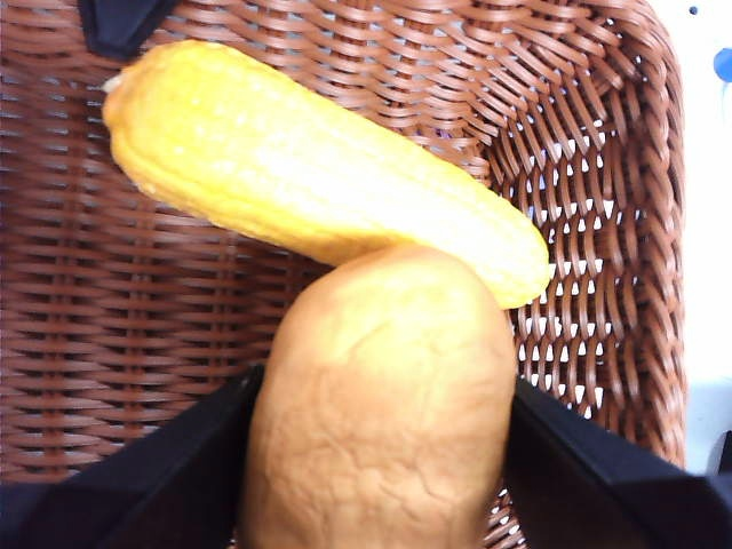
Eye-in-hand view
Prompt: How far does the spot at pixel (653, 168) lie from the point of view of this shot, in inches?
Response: 6.3

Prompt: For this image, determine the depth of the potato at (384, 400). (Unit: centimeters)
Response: 9.0

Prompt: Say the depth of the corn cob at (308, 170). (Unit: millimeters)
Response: 130

